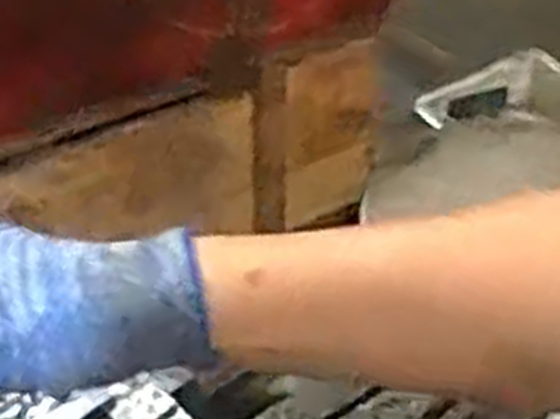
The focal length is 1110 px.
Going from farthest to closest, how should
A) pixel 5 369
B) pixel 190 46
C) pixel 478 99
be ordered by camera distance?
pixel 478 99 > pixel 190 46 > pixel 5 369

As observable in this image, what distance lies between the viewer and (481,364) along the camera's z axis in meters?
0.36

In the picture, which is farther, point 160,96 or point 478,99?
point 478,99

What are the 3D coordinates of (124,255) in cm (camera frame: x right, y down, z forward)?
(-5.0, 1.5, 36.0)

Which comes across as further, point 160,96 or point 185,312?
point 160,96

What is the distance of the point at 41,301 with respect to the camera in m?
0.35

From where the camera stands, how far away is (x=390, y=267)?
355mm

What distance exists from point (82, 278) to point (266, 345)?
63 millimetres

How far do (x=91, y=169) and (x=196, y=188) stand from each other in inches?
3.35

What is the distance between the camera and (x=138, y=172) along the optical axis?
0.70 m

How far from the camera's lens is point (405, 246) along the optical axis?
355 mm

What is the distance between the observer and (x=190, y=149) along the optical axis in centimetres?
71.8

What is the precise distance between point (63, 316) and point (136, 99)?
1.139ft

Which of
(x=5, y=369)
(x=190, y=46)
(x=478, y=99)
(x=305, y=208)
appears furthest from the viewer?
(x=478, y=99)

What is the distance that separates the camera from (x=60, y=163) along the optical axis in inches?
26.46

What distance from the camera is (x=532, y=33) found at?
277.8cm

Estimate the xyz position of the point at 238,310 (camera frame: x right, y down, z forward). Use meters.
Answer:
(-0.013, 0.032, 0.356)

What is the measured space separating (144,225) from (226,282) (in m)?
0.38

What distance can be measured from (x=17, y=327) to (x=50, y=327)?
1.0 centimetres

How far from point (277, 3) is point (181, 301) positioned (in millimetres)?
368

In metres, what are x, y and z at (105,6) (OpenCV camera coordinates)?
(-0.100, -0.116, 0.624)

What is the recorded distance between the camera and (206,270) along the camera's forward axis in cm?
35.4

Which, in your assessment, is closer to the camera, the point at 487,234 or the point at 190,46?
the point at 487,234
